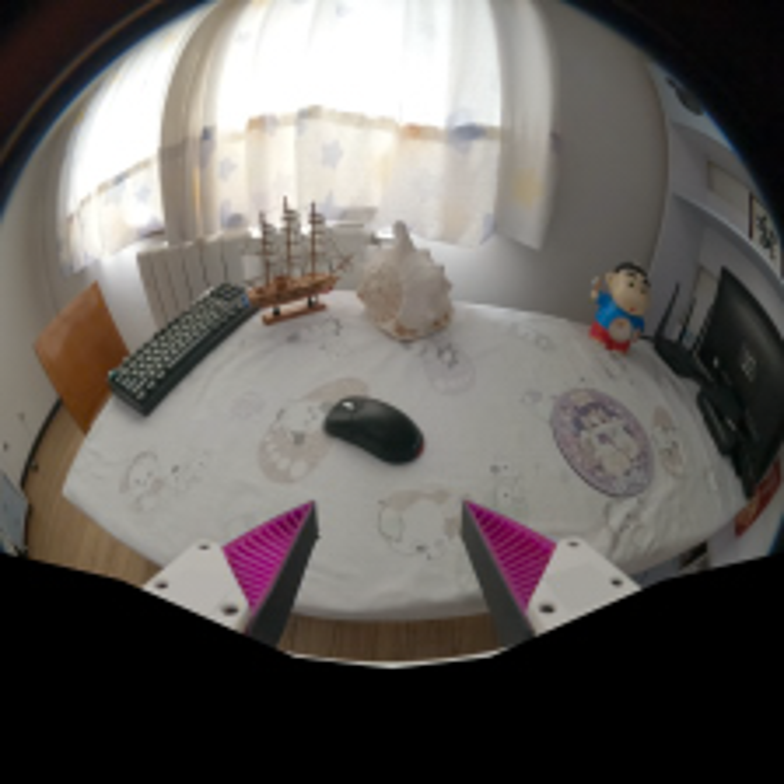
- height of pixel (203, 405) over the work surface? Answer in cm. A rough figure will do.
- 0 centimeters
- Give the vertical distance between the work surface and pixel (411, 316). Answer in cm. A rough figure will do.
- 4 centimeters
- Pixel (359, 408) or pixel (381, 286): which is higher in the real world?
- Pixel (381, 286)
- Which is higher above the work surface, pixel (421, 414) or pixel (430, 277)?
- Pixel (430, 277)
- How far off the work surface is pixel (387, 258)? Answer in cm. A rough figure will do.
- 12 centimeters
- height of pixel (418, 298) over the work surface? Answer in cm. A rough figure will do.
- 7 centimeters
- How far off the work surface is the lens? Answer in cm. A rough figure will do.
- 31 centimeters
